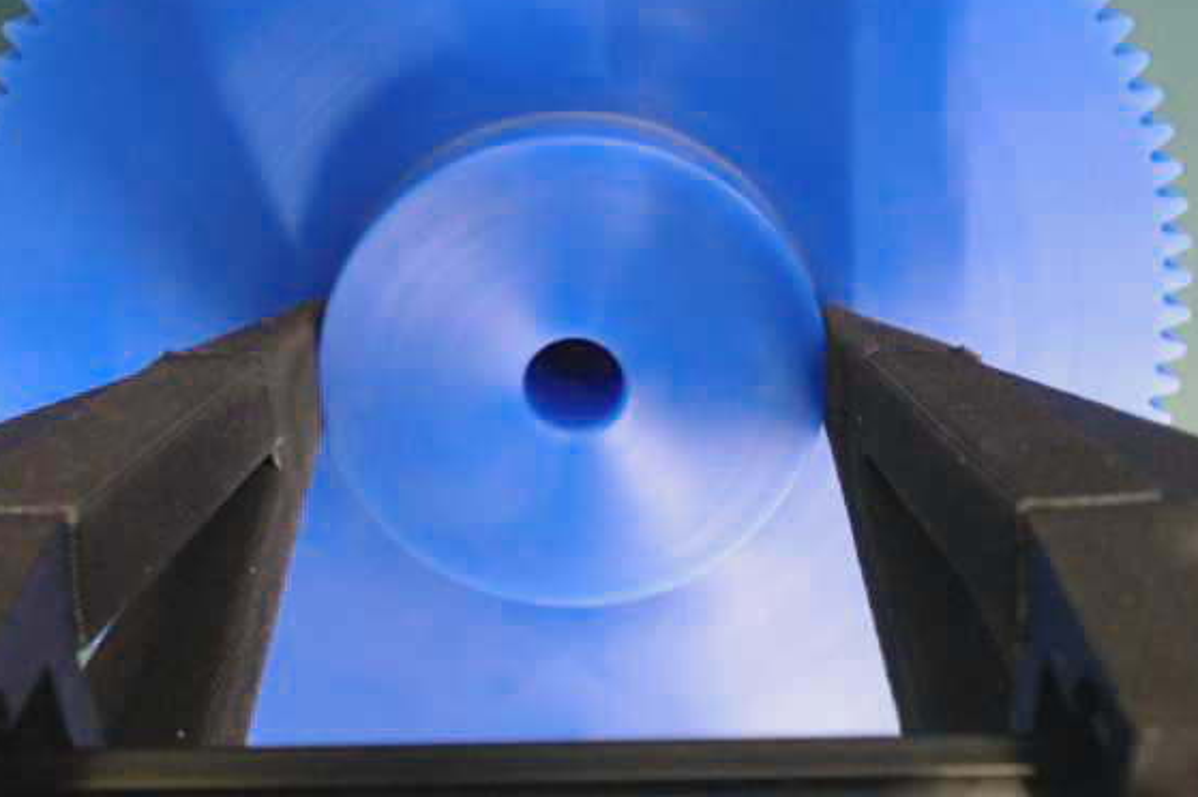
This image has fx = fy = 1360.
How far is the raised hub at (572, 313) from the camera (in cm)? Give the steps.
True size ≈ 6.2 cm
Opposite edges: (572, 116), (572, 603)
Apparent size = 603 − 116 = 487 px
Depth = focal length × true size ÷ apparent size = 1360 × 6.2 ÷ 487 = 17.3 cm
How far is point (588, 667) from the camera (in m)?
0.19
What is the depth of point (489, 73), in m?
0.17
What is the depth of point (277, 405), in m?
0.14
